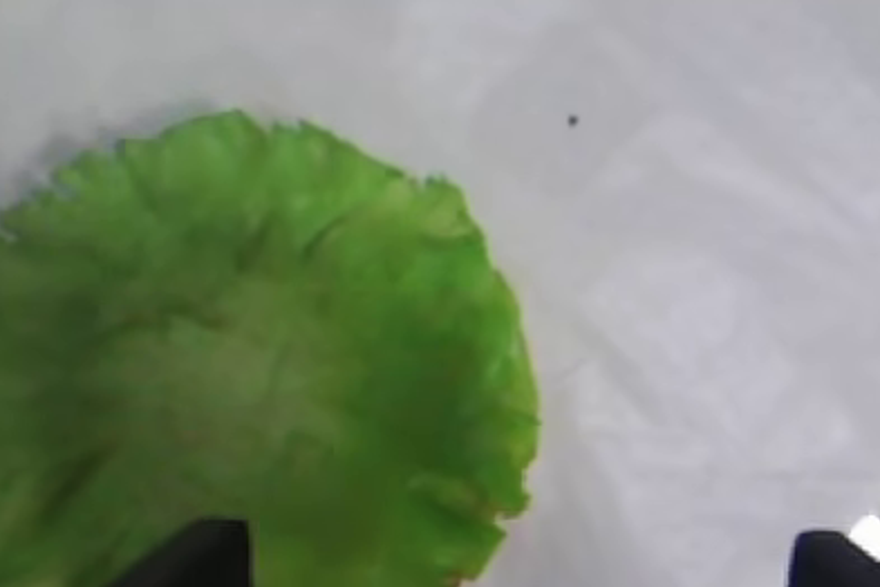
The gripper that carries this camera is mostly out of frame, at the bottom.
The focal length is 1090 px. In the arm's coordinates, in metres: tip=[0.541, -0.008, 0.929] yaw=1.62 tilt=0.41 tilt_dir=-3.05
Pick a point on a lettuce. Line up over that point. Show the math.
Lettuce: pixel (229, 393)
Where the gripper would land: (537, 491)
Error right in the picture ≈ -0.059 m
Error up in the picture ≈ 0.021 m
Picture right, in the arm's axes = (cos(yaw), sin(yaw)) = (cos(1.62), sin(1.62)) = (-0.049, 0.999)
Picture up, in the arm's axes = (-sin(yaw), cos(yaw)) = (-0.999, -0.049)
Move = error right × picture right + error up × picture up = -0.059 × (-0.049, 0.999) + 0.021 × (-0.999, -0.049) = (-0.018, -0.060) m
Goal = tip + move = (0.541, -0.008) + (-0.018, -0.060) = (0.523, -0.068) m
Distance to move = √((-0.018)² + (-0.060)²) = 0.063 m
Lined up to begin with (within 0.02 m)? 0.063 ≥ 0.02, so no
